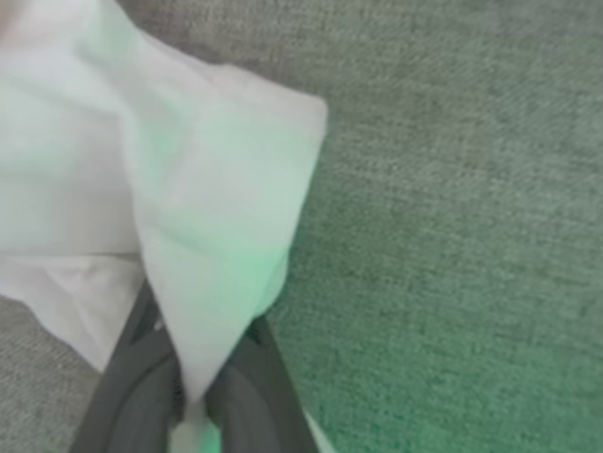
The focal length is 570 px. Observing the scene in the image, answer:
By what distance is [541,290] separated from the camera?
9.9cm

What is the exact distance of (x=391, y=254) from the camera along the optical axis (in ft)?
0.32

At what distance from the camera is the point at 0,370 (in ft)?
0.32

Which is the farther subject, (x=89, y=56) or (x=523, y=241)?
(x=523, y=241)

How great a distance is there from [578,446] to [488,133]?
0.05m

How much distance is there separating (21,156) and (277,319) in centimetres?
4.9

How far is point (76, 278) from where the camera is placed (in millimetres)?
88

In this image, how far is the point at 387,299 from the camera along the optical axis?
9.8 cm

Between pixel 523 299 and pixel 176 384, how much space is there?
0.06 metres

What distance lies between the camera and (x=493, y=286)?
0.10m

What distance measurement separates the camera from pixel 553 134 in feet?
0.32

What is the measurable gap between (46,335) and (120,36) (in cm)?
5.6

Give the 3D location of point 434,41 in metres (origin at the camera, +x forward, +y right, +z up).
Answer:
(0.097, 0.021, 0.030)

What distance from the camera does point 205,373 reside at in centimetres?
7.3

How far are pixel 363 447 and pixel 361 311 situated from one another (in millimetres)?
22

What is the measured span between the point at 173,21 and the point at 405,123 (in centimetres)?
4.3

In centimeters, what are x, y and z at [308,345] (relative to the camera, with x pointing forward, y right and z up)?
(9.8, 0.1, -1.9)

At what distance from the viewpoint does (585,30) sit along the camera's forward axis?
0.10m

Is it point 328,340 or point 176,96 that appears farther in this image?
point 328,340

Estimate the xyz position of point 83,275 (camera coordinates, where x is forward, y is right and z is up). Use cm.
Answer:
(8.8, -3.4, -0.8)
